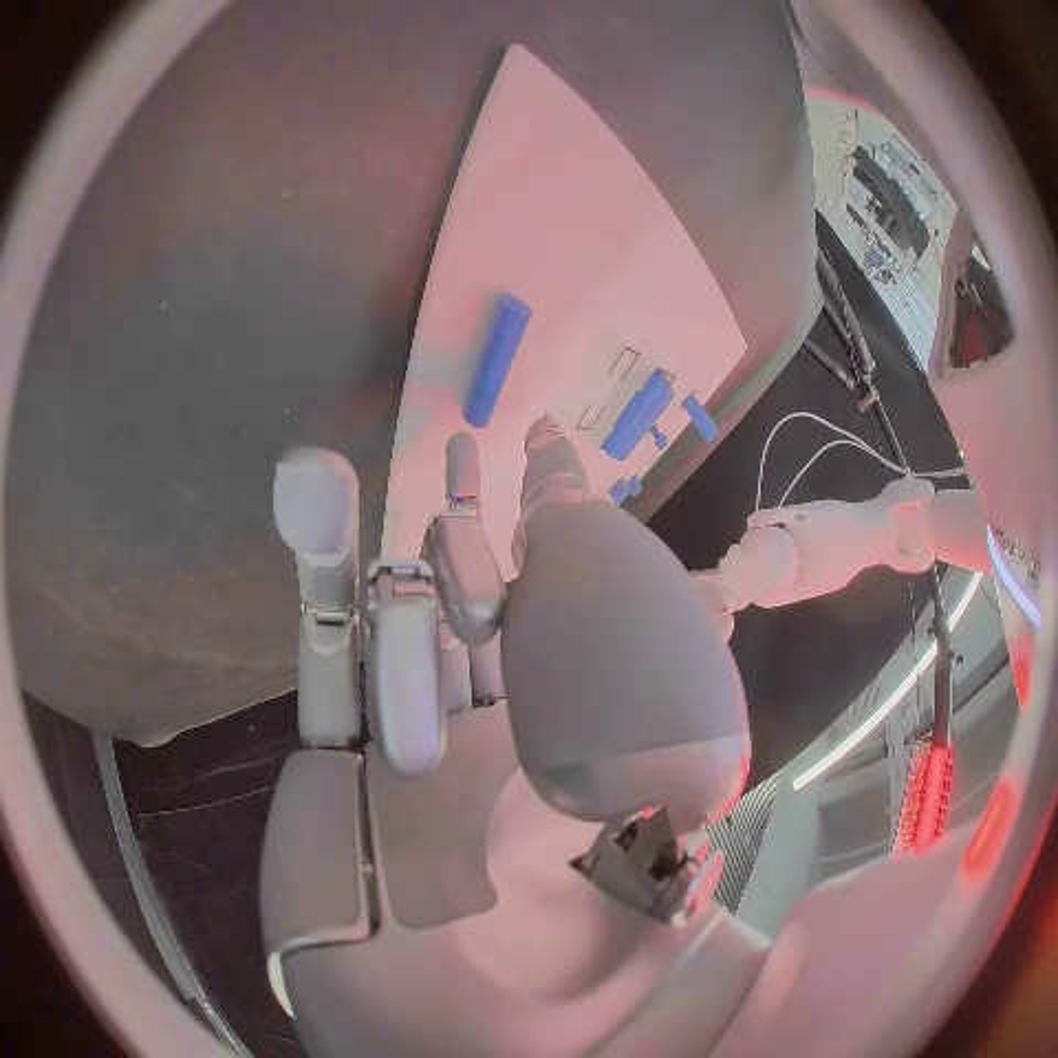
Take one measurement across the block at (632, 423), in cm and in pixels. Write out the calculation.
Real span ≈ 6.6 cm
Opposite edges: (608, 455), (669, 376)
Span in the image = sqrt((669 - 608)^2 + (455 - 376)^2) = 100 px
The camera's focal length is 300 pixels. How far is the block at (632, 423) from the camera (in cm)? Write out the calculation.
Depth = focal length * real span / span in the image = 300 * 6.6 / 100 = 19.8 cm
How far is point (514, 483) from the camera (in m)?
0.226
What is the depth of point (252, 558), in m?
0.130
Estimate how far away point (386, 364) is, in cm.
10.7
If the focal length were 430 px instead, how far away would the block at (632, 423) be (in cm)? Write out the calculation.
Depth = focal length * real span / span in the image = 430 * 6.6 / 100 = 28.4 cm
